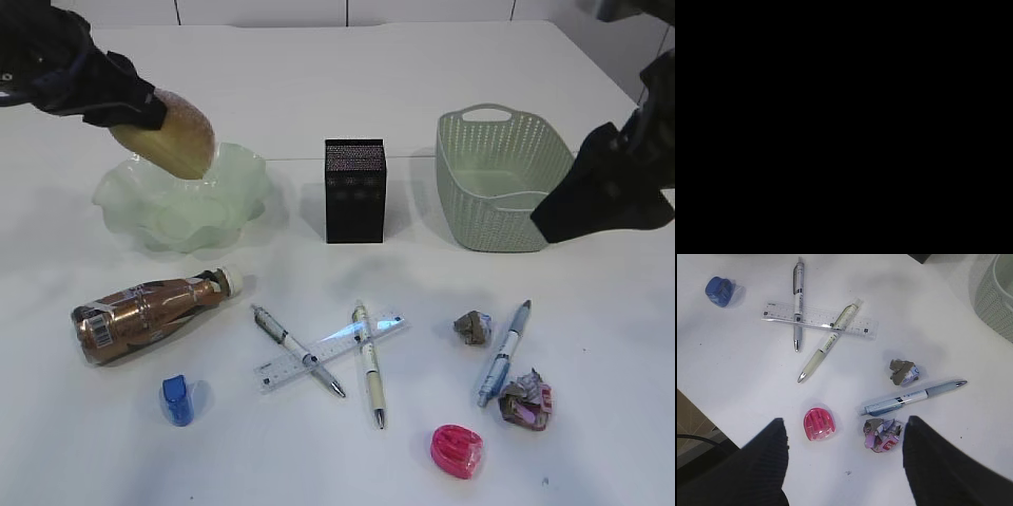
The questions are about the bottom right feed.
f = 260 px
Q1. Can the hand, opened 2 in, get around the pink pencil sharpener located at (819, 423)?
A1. Yes

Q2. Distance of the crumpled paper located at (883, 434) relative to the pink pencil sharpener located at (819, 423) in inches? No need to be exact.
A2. 3 in

